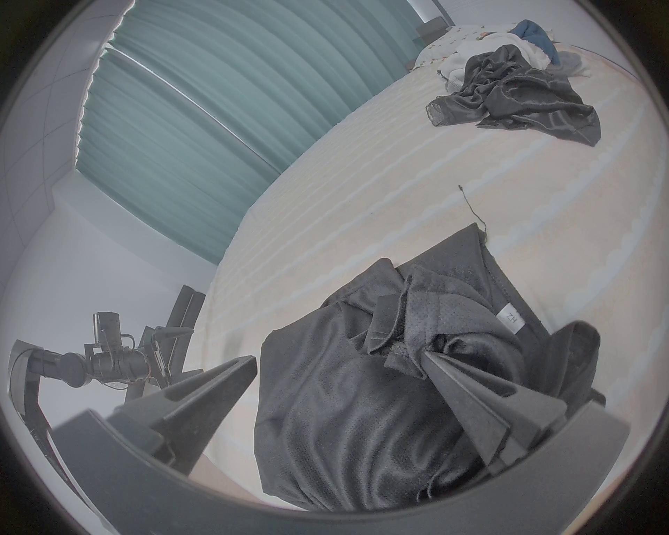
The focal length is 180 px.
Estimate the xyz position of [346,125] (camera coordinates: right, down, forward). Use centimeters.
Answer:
(6.1, -70.3, 74.5)

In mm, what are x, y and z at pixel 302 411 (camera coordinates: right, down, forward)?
(-30, 135, 143)

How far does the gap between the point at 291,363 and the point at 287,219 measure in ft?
1.364

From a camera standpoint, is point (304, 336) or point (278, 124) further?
point (278, 124)

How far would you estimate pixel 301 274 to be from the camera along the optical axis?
305 mm

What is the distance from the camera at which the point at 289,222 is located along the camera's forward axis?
48.7cm

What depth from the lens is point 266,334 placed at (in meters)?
0.288

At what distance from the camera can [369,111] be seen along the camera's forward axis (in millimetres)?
642

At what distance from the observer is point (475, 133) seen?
191 millimetres

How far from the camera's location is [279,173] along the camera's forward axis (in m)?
1.485

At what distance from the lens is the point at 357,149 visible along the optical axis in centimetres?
44.7

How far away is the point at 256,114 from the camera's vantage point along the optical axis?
1075 millimetres

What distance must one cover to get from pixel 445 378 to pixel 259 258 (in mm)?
520

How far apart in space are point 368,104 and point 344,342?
3.834 ft

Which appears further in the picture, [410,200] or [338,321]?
[410,200]

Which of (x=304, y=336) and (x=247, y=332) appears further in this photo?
(x=247, y=332)

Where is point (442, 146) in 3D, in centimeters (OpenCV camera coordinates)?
(17.3, -19.5, 22.7)

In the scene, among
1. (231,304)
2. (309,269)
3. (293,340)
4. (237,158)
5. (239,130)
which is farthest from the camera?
(237,158)

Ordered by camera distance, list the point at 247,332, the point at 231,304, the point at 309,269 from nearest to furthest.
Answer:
the point at 309,269
the point at 247,332
the point at 231,304

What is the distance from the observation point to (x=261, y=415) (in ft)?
0.573

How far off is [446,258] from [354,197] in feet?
0.750

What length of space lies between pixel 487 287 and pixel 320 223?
300 mm

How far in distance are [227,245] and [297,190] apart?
1.860 m
